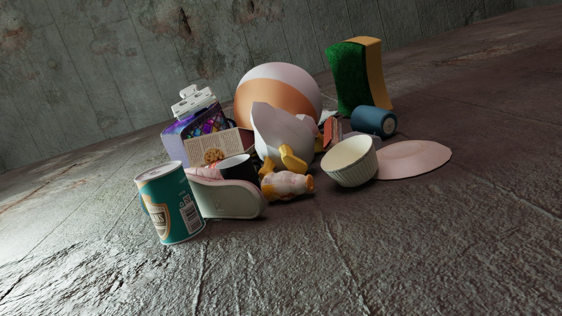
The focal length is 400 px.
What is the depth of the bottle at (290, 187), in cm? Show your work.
Opposite edges: (260, 186), (314, 184)
Real size ≈ 11.1 cm
Apparent size = sqrt((314 - 260)^2 + (186 - 184)^2) = 54 px
Depth = focal length * real size / apparent size = 400 * 11.1 / 54 = 82.2 cm
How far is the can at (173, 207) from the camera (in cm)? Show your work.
Opposite edges: (154, 166), (184, 241)
Real size ≈ 16.5 cm
Apparent size = sqrt((184 - 154)^2 + (241 - 166)^2) = 81 px
Depth = focal length * real size / apparent size = 400 * 16.5 / 81 = 81.5 cm
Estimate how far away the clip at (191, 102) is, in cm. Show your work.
Opposite edges: (171, 110), (211, 89)
Real size ≈ 12.9 cm
Apparent size = sqrt((211 - 171)^2 + (110 - 89)^2) = 45 px
Depth = focal length * real size / apparent size = 400 * 12.9 / 45 = 114.7 cm
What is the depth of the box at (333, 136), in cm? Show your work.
Opposite edges: (330, 116), (329, 149)
Real size ≈ 8.4 cm
Apparent size = sqrt((330 - 329)^2 + (149 - 116)^2) = 33 px
Depth = focal length * real size / apparent size = 400 * 8.4 / 33 = 101.8 cm
